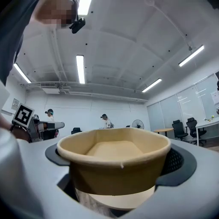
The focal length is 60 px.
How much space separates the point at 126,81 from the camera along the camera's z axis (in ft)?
12.664

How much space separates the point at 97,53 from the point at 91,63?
529 mm

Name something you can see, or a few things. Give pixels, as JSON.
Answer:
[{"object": "tan wall", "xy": [114, 158]}]

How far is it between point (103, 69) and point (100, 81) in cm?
89.6

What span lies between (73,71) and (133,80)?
135.77 inches

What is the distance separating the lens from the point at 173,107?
2547 millimetres

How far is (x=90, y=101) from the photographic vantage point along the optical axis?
3.661m

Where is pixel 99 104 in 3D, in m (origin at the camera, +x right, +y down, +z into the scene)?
(-0.561, -0.260, 3.740)

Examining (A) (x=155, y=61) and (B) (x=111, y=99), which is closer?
(A) (x=155, y=61)

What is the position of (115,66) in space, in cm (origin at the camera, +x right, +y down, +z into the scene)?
(26.3, -210.1, 275.3)

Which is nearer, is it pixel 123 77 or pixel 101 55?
pixel 101 55

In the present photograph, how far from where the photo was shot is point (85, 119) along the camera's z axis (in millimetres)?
3299

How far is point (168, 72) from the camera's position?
251.1 cm

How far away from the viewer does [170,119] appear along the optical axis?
2.684 meters

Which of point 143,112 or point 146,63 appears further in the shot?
point 143,112

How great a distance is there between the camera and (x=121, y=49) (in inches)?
76.63

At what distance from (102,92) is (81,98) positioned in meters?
1.332

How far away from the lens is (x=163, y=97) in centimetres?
315.0
